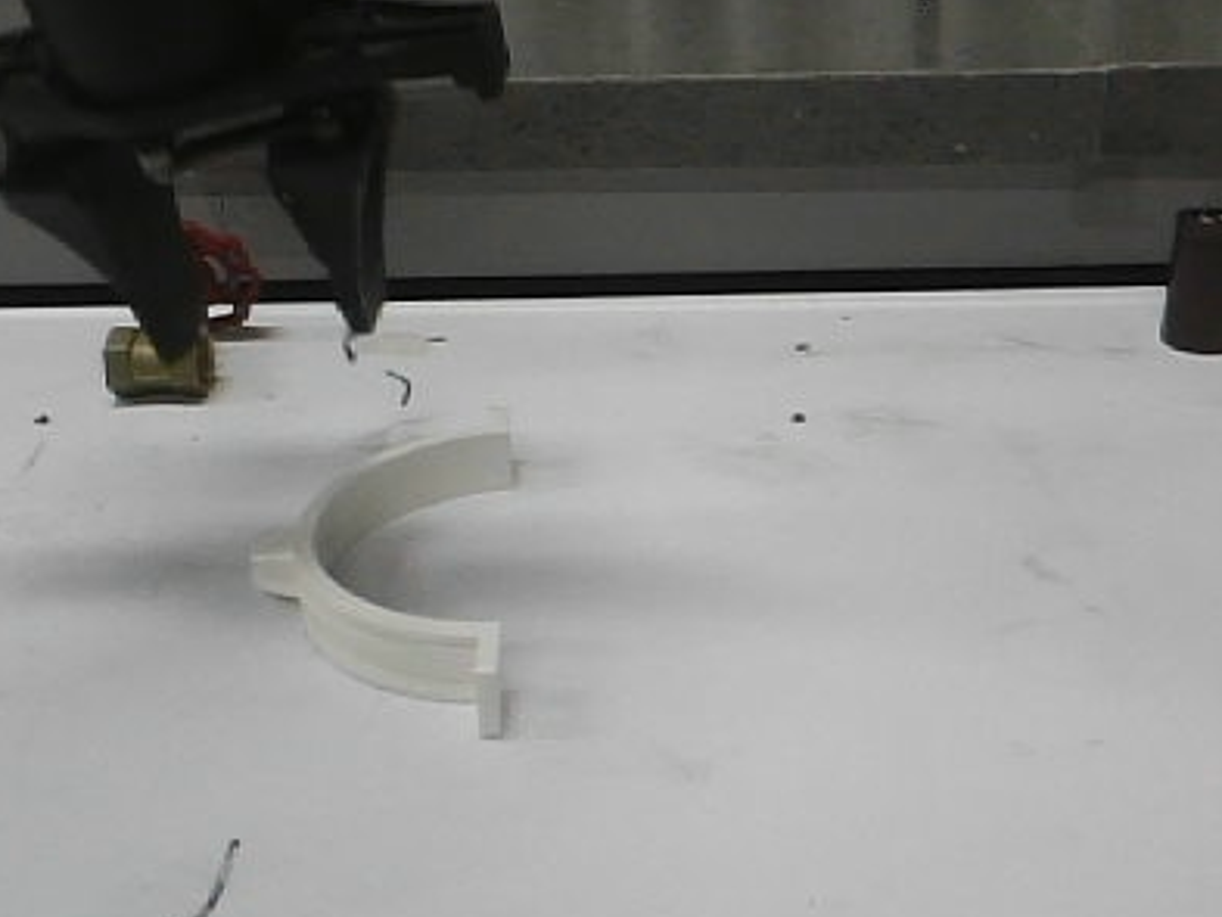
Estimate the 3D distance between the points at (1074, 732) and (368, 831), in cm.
17.3
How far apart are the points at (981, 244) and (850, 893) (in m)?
0.384
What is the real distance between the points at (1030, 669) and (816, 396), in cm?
18.5
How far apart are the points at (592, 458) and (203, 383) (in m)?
0.154
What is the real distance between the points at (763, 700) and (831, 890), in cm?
7.2
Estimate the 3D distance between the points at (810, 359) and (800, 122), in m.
0.099
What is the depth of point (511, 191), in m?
0.650
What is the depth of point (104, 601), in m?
0.446
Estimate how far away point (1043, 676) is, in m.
0.405
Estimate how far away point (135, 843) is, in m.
0.350
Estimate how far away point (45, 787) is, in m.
0.367
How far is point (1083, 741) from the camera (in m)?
0.379
